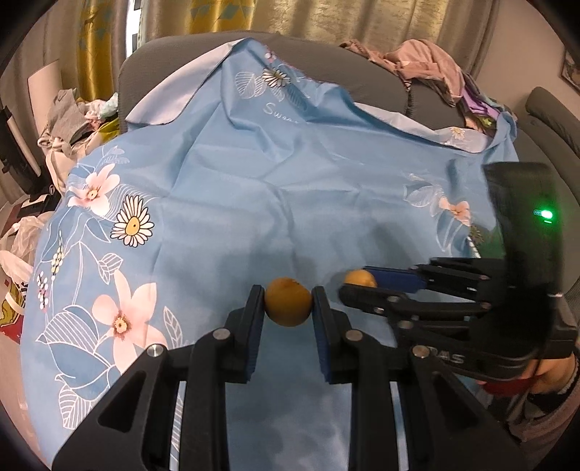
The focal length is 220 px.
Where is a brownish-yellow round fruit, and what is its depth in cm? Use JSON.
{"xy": [289, 301], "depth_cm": 10.5}
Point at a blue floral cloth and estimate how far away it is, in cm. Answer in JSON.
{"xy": [315, 169], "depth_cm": 28.2}
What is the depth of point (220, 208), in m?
0.221
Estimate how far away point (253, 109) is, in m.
0.389
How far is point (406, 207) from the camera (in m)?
0.296
